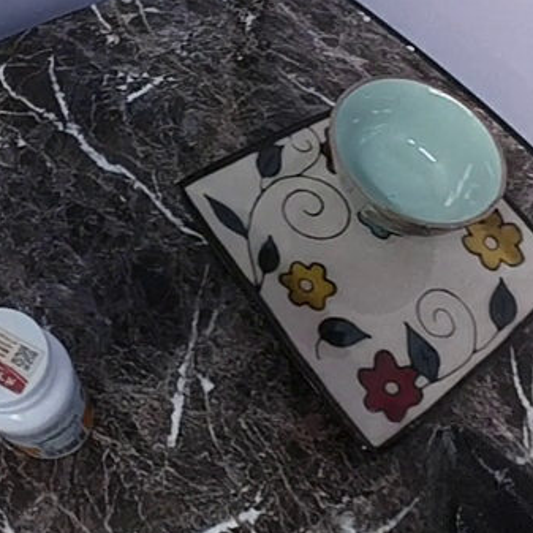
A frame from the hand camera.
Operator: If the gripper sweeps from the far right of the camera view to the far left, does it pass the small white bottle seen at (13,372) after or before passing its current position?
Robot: After.
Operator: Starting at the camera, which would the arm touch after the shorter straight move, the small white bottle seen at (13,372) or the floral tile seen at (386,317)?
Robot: The small white bottle.
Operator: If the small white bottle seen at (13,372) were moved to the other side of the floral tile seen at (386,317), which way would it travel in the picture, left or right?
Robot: Right.
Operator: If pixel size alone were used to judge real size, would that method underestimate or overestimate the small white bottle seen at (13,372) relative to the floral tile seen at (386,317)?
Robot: Overestimate.
